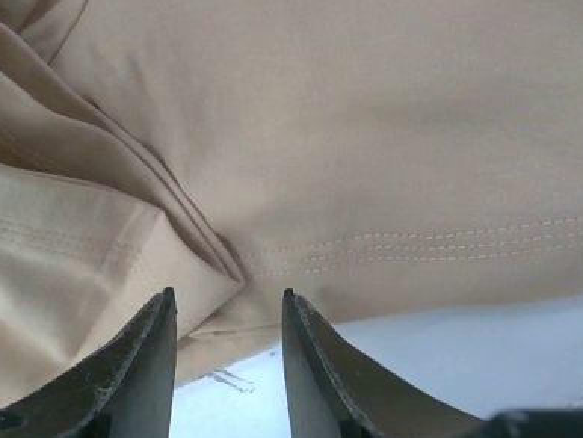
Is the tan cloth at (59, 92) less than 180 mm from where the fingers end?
Yes.

